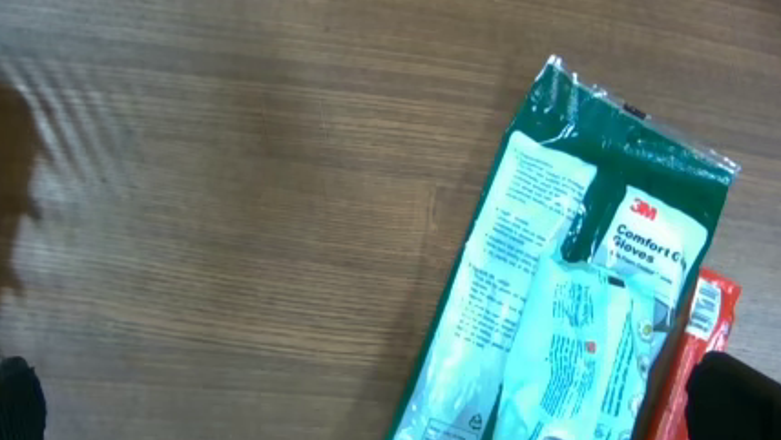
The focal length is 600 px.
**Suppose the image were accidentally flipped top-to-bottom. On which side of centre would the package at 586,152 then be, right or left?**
Right.

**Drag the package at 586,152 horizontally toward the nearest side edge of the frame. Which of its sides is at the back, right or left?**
Left.

